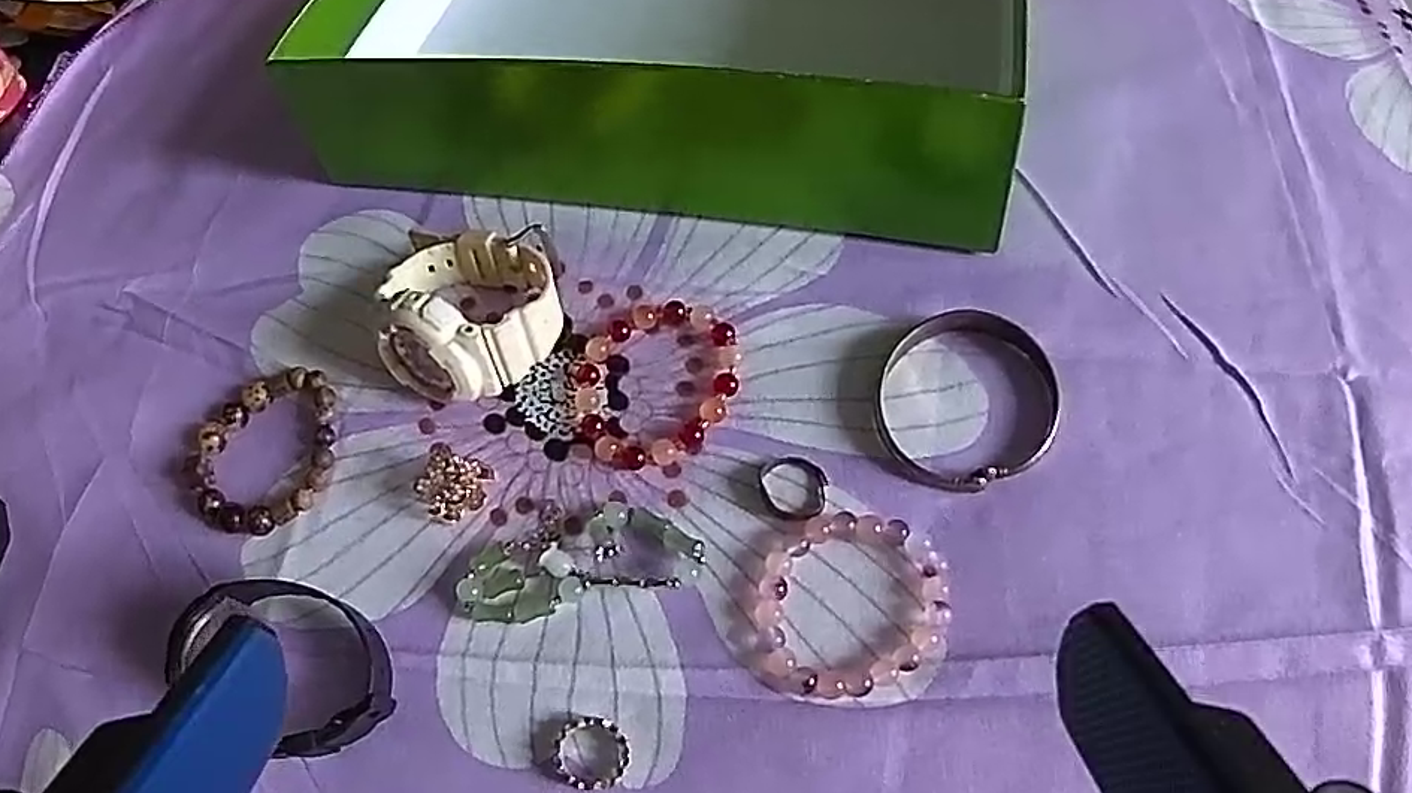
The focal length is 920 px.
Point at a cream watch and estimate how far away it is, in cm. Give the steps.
Position in the image: (447, 357)
Edge pixels: (378, 338), (557, 293)
Size in the image = sqrt((557 - 378)^2 + (338 - 293)^2) = 185 px
Physical size: about 6.1 cm
Depth = focal length * physical size / size in the image = 920 * 6.1 / 185 = 30.3 cm
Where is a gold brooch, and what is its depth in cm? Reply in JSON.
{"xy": [454, 486], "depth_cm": 28.6}
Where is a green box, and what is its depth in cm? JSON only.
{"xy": [762, 14], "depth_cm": 39.3}
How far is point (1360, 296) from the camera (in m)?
0.278
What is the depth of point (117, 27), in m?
0.501
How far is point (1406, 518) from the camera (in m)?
0.231
